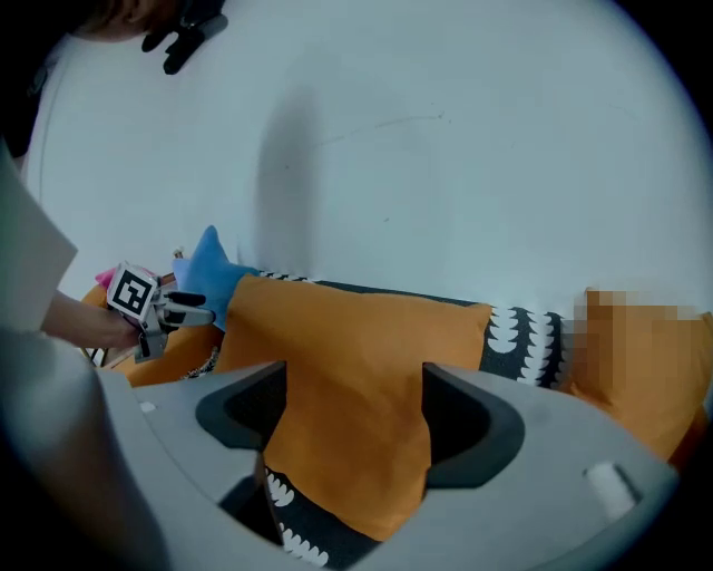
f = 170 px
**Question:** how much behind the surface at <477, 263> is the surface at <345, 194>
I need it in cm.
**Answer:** 6.1 cm

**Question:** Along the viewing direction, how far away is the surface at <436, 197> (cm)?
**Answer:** 23.2 cm

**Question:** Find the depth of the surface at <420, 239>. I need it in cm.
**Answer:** 26.9 cm

